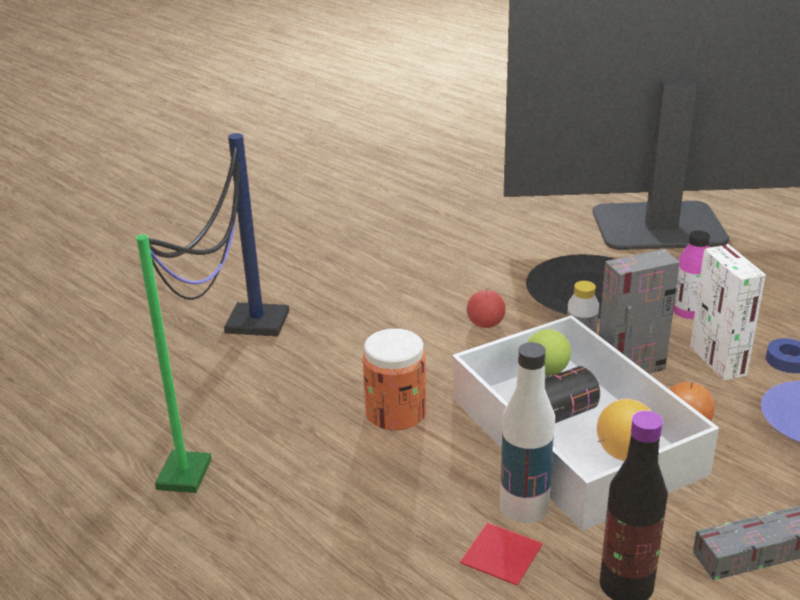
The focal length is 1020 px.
**Question:** What depth does the camera see the jar near (394,379) at (meters)?
**Answer:** 1.33

**Question:** Please compute the straight-line distance between the bottle near (527,441) and the jar near (394,379). Use meters.
**Answer:** 0.24

**Question:** If I drew a straight line from point (608,599) to the box near (640,307), how long would it be (meters)?
**Answer:** 0.44

**Question:** Depth estimate for point (497,35), please. Use meters.
**Answer:** 2.88

